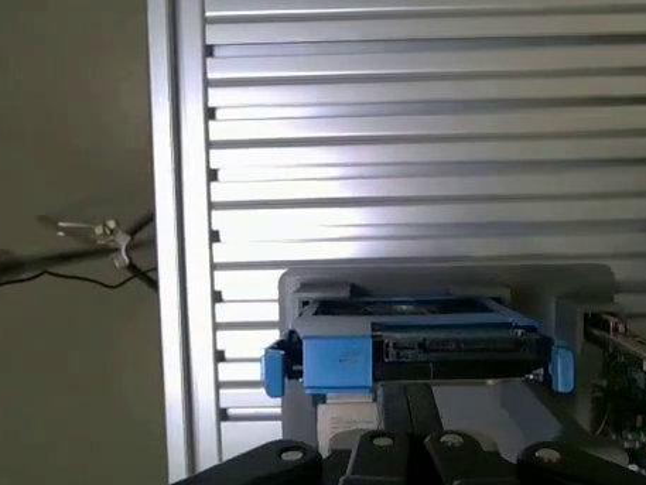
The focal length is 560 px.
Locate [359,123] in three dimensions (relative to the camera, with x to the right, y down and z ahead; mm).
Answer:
(24, -78, 363)

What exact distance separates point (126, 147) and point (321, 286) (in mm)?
1023

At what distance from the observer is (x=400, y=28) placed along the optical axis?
0.358 metres

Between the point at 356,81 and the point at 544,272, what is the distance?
0.577ft

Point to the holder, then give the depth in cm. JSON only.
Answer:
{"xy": [335, 283], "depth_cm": 36.0}

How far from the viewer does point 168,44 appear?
0.369 meters

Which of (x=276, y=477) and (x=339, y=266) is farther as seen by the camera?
(x=339, y=266)

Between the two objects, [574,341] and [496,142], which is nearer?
[574,341]

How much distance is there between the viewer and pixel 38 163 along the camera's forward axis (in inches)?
50.52

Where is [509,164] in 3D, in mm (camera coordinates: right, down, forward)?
(123, -51, 357)

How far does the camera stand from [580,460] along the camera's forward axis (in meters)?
0.098

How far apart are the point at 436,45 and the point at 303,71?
88 millimetres

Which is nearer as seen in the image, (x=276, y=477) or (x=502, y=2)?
(x=276, y=477)

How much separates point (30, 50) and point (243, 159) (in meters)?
1.147

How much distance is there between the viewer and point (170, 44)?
371 mm

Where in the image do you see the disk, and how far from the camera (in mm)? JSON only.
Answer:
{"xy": [417, 345], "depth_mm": 211}

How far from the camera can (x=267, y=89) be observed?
36.7 cm

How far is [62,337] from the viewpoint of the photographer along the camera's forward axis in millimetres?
1295

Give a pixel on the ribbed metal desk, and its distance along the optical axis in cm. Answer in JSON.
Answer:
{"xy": [477, 68], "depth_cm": 35.5}

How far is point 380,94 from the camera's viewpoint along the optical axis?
0.361m
